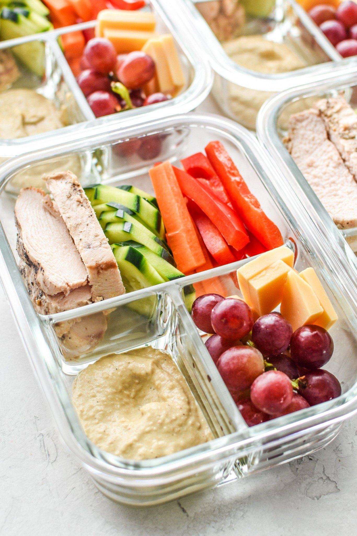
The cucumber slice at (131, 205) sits 48 cm from the camera.
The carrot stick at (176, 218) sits 48 cm from the camera.
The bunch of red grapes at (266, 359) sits 42 cm from the camera.
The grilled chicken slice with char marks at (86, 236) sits 45 cm from the camera.
